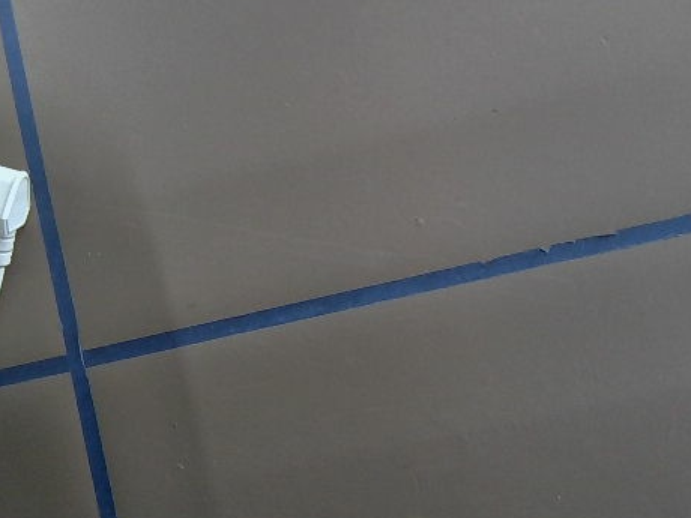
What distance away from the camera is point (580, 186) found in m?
0.369

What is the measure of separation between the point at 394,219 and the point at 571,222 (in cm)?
9.3

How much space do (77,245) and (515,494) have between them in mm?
277

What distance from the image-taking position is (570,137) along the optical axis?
1.212 feet

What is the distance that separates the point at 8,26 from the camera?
40.3 cm

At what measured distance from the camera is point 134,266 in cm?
39.5

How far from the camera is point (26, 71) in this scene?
1.319 ft

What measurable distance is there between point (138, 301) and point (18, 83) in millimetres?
147

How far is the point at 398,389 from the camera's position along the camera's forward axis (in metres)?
0.379

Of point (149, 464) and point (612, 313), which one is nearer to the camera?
point (612, 313)

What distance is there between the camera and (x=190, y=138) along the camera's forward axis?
0.391 m

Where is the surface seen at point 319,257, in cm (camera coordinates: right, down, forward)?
(-1.4, -0.1, 38.3)

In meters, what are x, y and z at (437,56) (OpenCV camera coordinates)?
(0.050, -0.110, 0.377)

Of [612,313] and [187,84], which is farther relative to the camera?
[187,84]

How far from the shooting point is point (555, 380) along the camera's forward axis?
14.57 inches

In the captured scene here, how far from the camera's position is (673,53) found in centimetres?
36.4

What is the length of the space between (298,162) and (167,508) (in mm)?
205

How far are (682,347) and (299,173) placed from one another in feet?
0.722

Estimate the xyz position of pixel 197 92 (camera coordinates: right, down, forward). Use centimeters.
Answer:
(-8.4, -9.4, 39.1)

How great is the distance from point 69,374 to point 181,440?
0.245 ft
